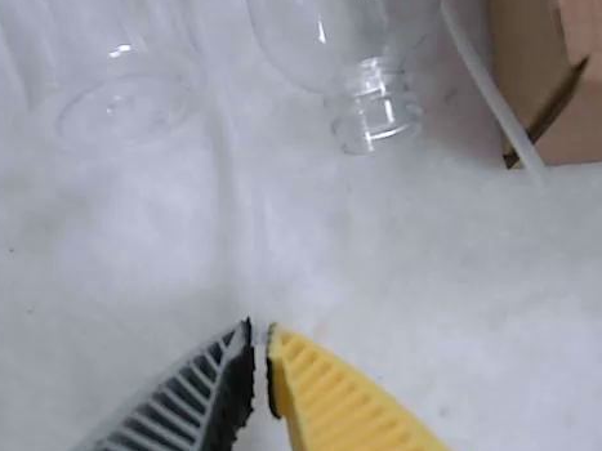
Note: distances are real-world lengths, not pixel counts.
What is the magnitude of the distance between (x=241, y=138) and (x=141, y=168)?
3.3 cm

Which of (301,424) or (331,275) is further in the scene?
(331,275)

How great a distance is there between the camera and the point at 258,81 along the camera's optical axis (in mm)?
182

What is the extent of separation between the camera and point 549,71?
0.128m

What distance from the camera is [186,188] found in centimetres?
18.1

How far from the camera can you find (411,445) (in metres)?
0.097

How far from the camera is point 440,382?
0.171 m

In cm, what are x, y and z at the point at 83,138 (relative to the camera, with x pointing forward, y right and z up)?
(17.9, -6.7, 2.7)

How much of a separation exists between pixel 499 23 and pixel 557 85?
0.161 ft

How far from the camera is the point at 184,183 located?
0.181 m

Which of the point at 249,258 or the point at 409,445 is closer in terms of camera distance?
the point at 409,445

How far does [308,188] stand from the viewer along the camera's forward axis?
0.588 ft

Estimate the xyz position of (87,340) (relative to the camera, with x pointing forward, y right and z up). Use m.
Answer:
(0.176, -0.065, -0.035)

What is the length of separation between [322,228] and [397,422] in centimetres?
8.3

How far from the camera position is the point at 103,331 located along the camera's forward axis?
0.578 feet

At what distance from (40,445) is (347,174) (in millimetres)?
124

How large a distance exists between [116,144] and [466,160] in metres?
0.107

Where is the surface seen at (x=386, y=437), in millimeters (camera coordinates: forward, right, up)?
(99, 14, -36)

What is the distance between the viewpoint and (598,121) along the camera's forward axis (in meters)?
0.137

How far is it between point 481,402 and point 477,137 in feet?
0.256

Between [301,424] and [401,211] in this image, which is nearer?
[301,424]
